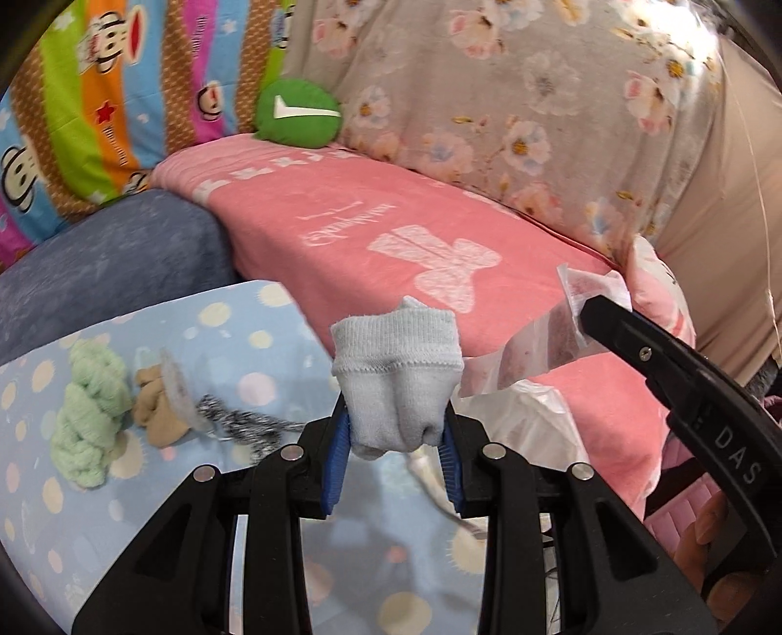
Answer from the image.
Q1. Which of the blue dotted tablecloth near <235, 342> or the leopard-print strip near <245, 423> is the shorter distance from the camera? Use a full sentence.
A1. Depth-wise, of the blue dotted tablecloth near <235, 342> and the leopard-print strip near <245, 423>, the nearer is the leopard-print strip.

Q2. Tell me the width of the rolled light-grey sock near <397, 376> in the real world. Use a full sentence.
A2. The real-world width of the rolled light-grey sock near <397, 376> is close to 4.4 cm.

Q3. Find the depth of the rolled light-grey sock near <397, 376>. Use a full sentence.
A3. The depth at the rolled light-grey sock near <397, 376> is 9.8 cm.

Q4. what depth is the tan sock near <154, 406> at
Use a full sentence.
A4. Relative to the camera, the tan sock near <154, 406> sits at a depth of 23.5 cm.

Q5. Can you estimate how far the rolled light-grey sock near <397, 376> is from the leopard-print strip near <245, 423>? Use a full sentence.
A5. The Euclidean distance from the leopard-print strip near <245, 423> to the rolled light-grey sock near <397, 376> measures 24.5 cm.

